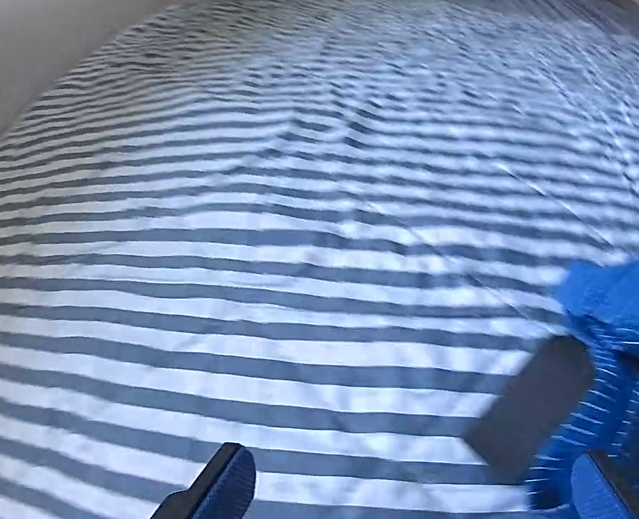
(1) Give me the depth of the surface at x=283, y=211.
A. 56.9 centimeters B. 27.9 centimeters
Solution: B
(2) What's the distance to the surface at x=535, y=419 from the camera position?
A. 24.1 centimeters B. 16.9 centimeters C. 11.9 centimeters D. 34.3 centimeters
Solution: B
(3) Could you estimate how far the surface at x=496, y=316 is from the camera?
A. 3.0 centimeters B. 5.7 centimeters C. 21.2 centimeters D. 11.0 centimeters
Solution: C
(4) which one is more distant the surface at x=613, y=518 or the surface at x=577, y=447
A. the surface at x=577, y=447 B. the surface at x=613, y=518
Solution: A
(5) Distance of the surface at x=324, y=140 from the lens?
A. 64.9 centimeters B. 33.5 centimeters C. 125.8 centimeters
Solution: B
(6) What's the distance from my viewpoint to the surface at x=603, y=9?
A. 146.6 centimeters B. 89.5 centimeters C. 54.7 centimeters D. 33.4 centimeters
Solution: B
